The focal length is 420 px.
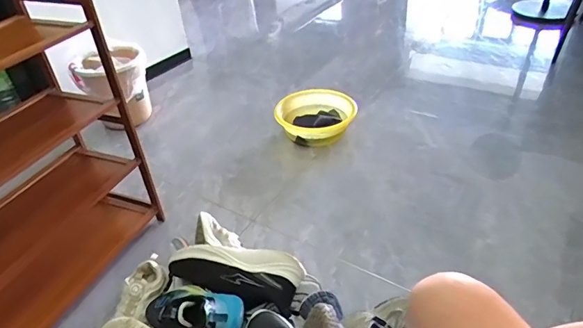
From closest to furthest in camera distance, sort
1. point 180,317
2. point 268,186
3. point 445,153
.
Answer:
point 180,317, point 268,186, point 445,153

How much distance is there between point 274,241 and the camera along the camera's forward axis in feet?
3.71

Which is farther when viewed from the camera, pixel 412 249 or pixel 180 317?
pixel 412 249

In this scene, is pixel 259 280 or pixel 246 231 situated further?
pixel 246 231

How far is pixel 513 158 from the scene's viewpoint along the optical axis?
1.45 metres

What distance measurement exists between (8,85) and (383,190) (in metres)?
1.53

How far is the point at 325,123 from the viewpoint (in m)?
1.50

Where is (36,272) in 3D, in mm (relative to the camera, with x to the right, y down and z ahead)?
(-704, 301, 1148)

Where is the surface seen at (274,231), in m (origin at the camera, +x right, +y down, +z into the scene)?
(-0.047, 0.185, 1.146)

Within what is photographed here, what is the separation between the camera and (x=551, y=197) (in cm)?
128.1

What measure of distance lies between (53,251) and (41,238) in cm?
5.1

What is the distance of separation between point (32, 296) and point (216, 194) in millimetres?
572

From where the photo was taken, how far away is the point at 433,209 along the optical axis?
1.24 metres

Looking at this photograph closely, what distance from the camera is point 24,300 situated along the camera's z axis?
1136mm

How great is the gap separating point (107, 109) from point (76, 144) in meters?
0.19

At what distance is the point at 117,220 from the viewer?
46.64 inches

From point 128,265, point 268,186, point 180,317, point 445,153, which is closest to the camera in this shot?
point 180,317

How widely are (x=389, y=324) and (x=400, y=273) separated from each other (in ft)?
0.70

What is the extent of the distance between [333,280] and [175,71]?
144.4 cm

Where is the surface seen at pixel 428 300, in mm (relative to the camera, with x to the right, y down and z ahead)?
(156, 156, 473)

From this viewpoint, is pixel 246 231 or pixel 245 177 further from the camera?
pixel 245 177

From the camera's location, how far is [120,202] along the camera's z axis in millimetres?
1203

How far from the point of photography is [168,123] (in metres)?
1.63
